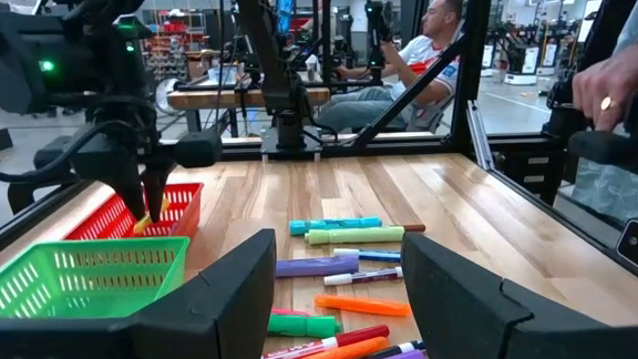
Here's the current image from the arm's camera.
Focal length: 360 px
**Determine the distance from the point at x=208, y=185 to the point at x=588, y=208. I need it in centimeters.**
273.8 cm

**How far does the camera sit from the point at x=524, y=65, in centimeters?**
423.1 cm

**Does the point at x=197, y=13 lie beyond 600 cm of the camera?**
No

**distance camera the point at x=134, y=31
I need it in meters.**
0.347 m

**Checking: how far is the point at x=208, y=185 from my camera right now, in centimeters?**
63.4 cm

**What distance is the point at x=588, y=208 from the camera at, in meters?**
2.453 m

